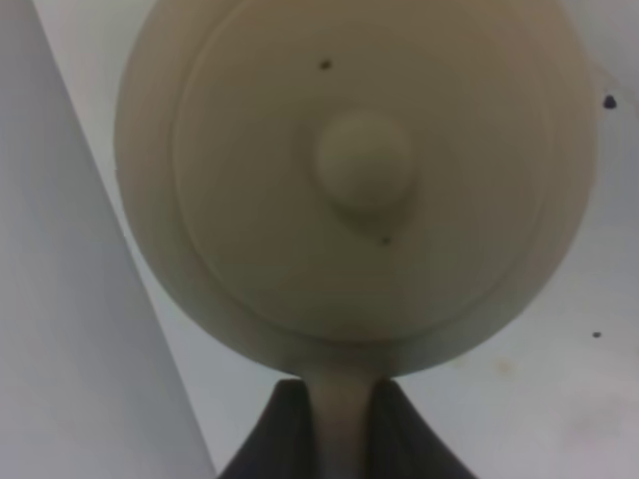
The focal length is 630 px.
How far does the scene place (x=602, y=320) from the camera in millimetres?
195

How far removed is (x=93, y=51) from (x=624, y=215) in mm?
185

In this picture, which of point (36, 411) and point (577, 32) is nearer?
point (577, 32)

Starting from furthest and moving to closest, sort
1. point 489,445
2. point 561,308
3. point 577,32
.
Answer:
point 489,445, point 561,308, point 577,32

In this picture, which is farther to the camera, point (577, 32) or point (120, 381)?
point (120, 381)

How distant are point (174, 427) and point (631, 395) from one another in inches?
7.96

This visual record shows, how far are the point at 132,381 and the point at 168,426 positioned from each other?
32 millimetres

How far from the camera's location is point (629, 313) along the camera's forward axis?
188 millimetres

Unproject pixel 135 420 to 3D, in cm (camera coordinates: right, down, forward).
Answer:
(-8.6, 8.5, 30.0)

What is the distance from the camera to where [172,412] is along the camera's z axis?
0.30 m

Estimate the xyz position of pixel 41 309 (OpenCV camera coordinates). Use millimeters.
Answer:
(-121, 31, 279)

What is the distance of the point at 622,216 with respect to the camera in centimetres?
17.4

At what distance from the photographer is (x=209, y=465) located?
31.5cm

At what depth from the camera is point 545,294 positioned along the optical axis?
0.653 ft

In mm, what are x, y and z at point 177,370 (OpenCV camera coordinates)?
(-65, 60, 292)

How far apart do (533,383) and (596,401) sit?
0.02 m

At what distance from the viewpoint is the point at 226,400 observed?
293mm

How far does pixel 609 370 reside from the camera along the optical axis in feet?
0.67

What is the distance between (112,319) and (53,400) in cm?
5.6

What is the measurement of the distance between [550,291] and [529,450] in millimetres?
77

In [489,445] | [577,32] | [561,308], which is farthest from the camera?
[489,445]

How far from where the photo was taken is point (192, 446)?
0.31m

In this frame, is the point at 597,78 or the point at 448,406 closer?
the point at 597,78
